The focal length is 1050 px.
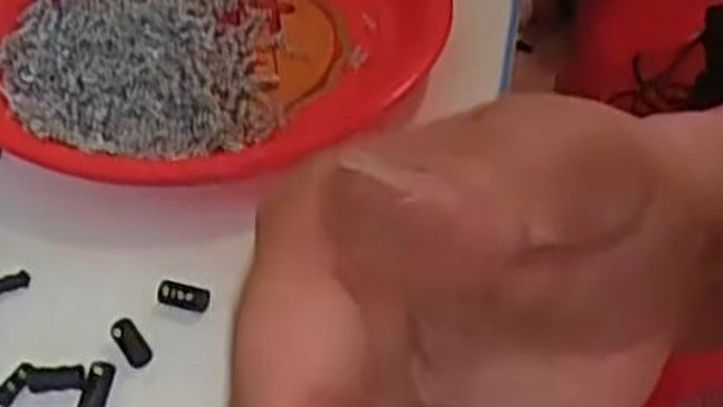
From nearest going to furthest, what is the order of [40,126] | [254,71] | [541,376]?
[541,376] < [40,126] < [254,71]

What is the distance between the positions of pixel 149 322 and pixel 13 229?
0.079 metres

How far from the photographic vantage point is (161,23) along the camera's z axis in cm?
51.3

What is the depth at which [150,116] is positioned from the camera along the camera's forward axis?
1.512 feet

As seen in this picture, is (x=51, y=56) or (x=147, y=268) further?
(x=51, y=56)

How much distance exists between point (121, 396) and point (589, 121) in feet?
0.844

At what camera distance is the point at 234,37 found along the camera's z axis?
511 mm

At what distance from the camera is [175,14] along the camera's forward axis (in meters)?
0.519

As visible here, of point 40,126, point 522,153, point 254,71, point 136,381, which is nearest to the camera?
point 522,153

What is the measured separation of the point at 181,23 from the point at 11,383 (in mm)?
211

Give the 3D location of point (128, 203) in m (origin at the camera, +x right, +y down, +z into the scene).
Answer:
(-0.093, 0.000, 0.421)

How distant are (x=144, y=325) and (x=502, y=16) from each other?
12.25 inches

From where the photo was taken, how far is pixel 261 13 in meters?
0.533

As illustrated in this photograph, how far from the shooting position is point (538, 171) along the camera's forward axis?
0.148 meters

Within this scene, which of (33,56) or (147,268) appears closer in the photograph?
(147,268)

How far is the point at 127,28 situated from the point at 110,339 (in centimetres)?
18.6

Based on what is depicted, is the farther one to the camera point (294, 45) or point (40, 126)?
point (294, 45)

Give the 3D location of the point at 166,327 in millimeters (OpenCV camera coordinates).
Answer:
(-72, 45, 388)

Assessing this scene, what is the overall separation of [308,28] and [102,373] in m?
0.217

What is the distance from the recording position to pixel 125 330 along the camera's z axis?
382 mm

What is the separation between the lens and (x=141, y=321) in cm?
39.1

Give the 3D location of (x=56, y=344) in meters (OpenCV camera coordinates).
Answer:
(-0.112, 0.051, 0.388)

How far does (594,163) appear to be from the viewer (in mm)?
154
